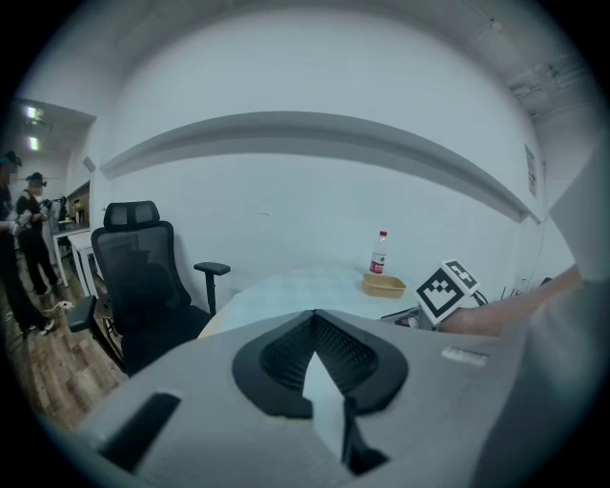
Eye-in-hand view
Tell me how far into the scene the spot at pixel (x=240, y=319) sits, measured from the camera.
About 32.3 centimetres
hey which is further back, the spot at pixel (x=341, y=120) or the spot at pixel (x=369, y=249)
The spot at pixel (x=369, y=249)
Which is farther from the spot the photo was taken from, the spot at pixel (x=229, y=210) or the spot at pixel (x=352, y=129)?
The spot at pixel (x=229, y=210)
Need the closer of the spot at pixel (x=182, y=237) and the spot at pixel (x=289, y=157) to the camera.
The spot at pixel (x=289, y=157)
